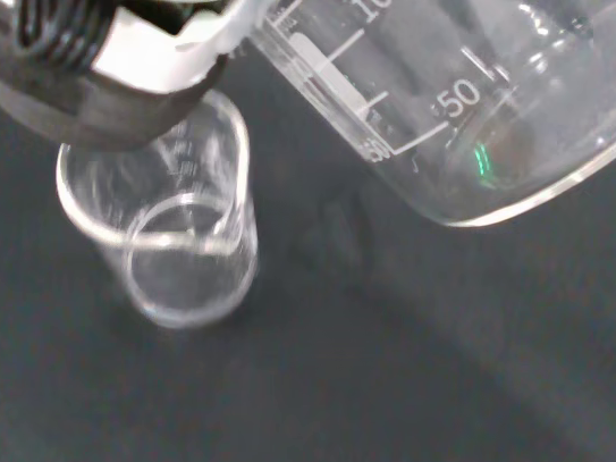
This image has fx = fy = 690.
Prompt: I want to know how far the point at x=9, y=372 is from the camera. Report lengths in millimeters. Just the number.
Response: 318

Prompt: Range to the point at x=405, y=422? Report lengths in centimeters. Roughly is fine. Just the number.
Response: 31

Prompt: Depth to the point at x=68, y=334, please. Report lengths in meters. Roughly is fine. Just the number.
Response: 0.33

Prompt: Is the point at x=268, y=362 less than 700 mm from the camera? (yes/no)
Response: Yes

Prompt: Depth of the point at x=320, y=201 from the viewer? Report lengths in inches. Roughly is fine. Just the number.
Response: 14

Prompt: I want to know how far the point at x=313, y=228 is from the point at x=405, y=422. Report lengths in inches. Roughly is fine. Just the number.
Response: 4

